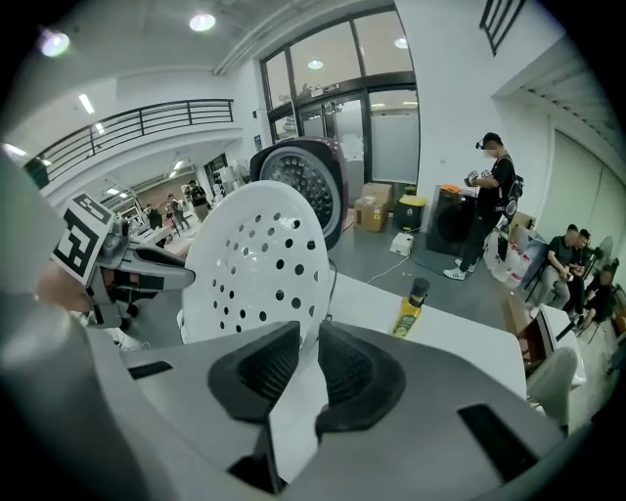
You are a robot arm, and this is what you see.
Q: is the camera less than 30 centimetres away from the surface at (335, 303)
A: No
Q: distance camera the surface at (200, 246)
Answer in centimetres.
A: That's 19.7 centimetres.
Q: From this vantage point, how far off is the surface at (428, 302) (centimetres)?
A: The surface at (428, 302) sits about 114.9 centimetres away.
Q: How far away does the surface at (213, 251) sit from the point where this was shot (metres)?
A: Estimated at 0.205 metres.
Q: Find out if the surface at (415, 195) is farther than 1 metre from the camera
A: Yes
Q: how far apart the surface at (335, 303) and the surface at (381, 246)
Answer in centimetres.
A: Looks like 180.6 centimetres.
